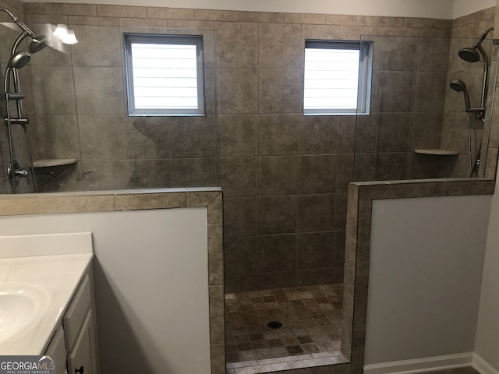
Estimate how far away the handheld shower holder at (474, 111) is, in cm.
224.6
